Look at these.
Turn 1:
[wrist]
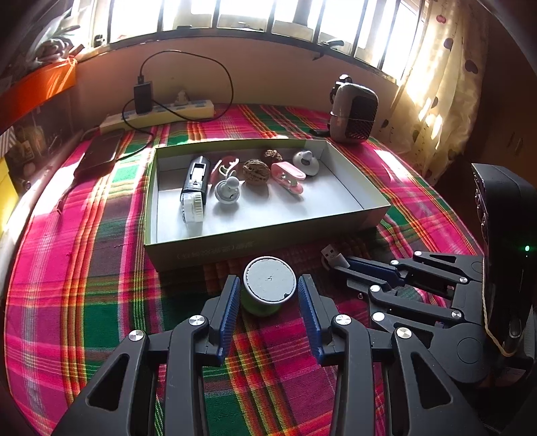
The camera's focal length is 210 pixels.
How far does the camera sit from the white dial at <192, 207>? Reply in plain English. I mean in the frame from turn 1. The estimated depth of the white dial at <192, 207> from the camera is 168 mm.
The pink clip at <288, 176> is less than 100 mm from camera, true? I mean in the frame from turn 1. No
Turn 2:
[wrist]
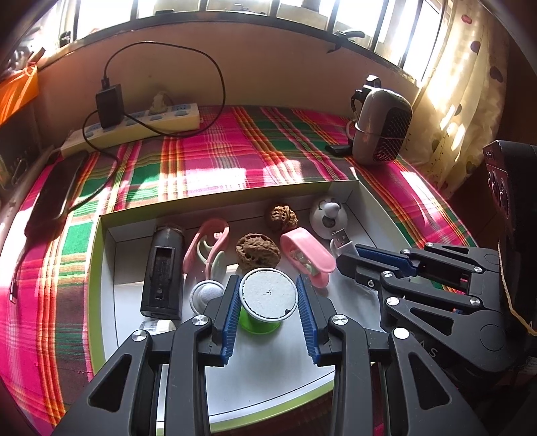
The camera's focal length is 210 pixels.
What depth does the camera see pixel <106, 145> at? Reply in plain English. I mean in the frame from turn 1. In camera coordinates, pixel <106, 145> has a depth of 251 mm.
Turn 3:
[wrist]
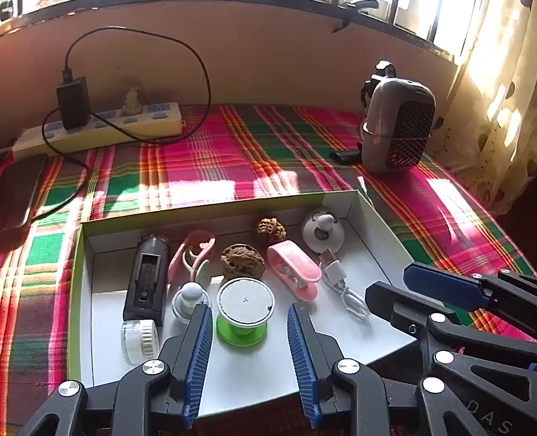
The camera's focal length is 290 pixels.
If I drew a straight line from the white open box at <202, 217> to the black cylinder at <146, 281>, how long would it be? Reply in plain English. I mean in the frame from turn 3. The white open box at <202, 217> and the black cylinder at <146, 281> are 69 mm apart.
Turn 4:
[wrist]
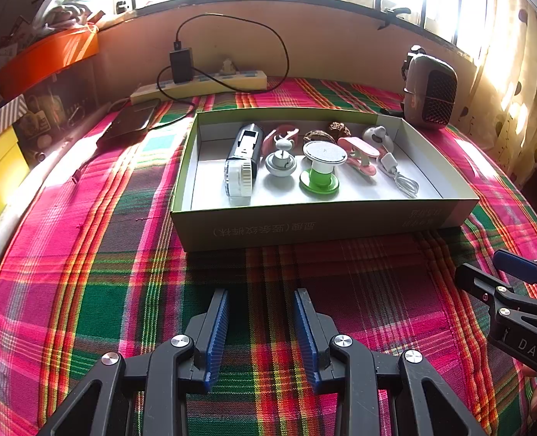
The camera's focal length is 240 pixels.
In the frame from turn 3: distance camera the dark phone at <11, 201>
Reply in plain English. Looking through the camera, the dark phone at <11, 201> is about 217 mm away.
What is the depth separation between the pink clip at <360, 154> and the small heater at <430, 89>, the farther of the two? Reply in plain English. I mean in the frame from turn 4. From the camera, the small heater at <430, 89> is more distant than the pink clip at <360, 154> by 73 mm.
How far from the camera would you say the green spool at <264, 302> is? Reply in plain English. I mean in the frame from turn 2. The green spool at <264, 302> lies at roughly 107 mm from the camera.
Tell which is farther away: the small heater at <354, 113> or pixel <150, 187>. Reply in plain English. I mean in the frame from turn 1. Seen from the camera, of the small heater at <354, 113> and pixel <150, 187> the further one is the small heater at <354, 113>.
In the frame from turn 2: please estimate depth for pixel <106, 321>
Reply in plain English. Pixel <106, 321> appears at a camera distance of 93 mm.
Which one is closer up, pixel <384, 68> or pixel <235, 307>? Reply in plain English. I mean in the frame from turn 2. For pixel <384, 68> versus pixel <235, 307>, closer to the camera is pixel <235, 307>.
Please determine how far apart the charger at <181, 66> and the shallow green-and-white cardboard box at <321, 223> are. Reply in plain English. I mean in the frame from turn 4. As the crow flies, the charger at <181, 66> to the shallow green-and-white cardboard box at <321, 223> is 402 mm.
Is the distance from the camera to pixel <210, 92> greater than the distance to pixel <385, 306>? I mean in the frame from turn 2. Yes
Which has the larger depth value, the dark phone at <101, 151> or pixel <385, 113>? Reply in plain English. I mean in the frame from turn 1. Of the two, the dark phone at <101, 151> and pixel <385, 113>, the farther is pixel <385, 113>.
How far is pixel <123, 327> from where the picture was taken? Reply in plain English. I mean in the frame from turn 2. The range from the camera to pixel <123, 327> is 104 mm.
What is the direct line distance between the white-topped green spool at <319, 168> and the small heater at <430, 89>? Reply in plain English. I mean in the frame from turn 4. The vector from the white-topped green spool at <319, 168> to the small heater at <430, 89> has a length of 296 mm.
